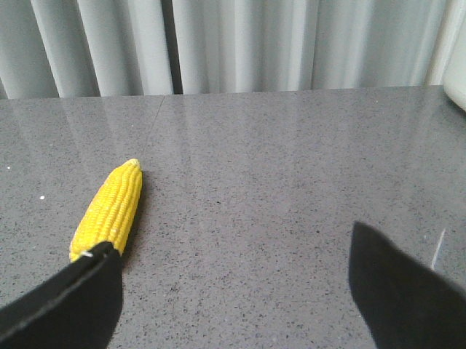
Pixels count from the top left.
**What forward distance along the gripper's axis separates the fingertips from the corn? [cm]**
23.6cm

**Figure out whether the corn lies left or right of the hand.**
left

